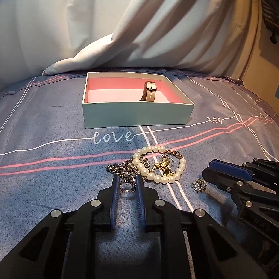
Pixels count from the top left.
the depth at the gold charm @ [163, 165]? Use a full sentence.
Seen from the camera, the gold charm @ [163, 165] lies at a depth of 175 millimetres.
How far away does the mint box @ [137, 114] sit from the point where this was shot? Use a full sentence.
From where the picture was taken, the mint box @ [137, 114] is about 210 millimetres away.
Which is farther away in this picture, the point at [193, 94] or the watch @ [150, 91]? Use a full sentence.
Of the point at [193, 94] and the watch @ [150, 91], the more distant from the viewpoint is the point at [193, 94].
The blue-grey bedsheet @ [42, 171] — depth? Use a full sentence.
From where the picture was taken, the blue-grey bedsheet @ [42, 171] is about 130 millimetres away.
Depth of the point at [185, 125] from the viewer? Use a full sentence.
The distance between the lens and the point at [185, 125] is 255 millimetres.
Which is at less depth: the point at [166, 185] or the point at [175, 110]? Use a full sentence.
Of the point at [175, 110] and the point at [166, 185], the one nearer the lens is the point at [166, 185].
